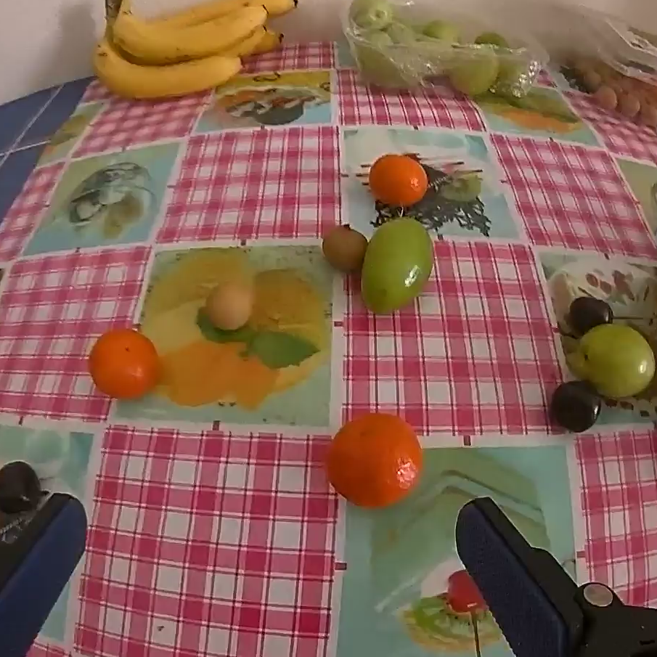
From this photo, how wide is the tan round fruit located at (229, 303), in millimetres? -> 25 millimetres
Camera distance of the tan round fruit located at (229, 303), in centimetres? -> 23.0 centimetres
